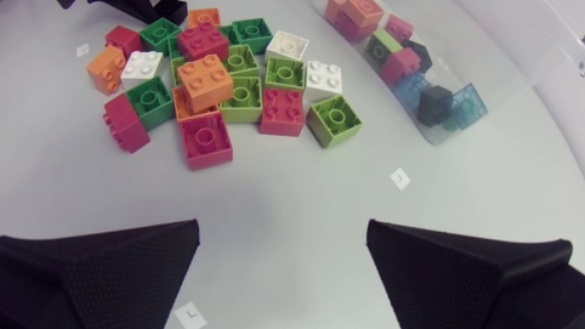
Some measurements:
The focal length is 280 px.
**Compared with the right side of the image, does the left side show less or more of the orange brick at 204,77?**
more

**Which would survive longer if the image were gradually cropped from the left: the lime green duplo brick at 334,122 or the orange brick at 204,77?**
the lime green duplo brick

